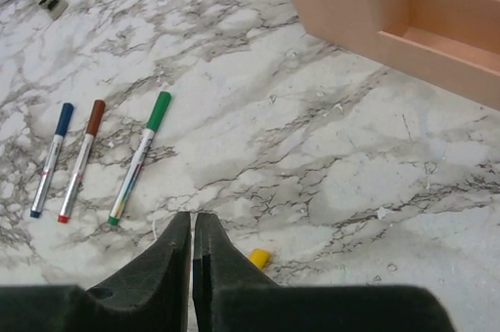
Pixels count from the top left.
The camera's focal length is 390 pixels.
Q: Is it true that the green-ended pen @ <163, 100> is anywhere but the right half of the image?
A: yes
Q: If the yellow cap @ <259, 254> stays put and the red-ended pen @ <98, 106> is nudged sideways toward it, is the red-ended pen @ <98, 106> nudged right or left?
A: right
Q: Coming at the red-ended pen @ <98, 106> from the side opposite the yellow cap @ <259, 254>: is that the left or right in the camera image?
A: left
Q: In a camera coordinate system whose z axis points into the scene, would the red-ended pen @ <98, 106> sit at a higher z than the yellow cap @ <259, 254>?
A: yes
Q: In the camera's view, should the gripper head left or right to get from the blue-ended pen @ <68, 107> to the green-ended pen @ <163, 100>?
A: right
Q: Which side should I shove the organizer @ <429, 7> from, right or left, so it slides out of the frame across the closer side edge?
A: left
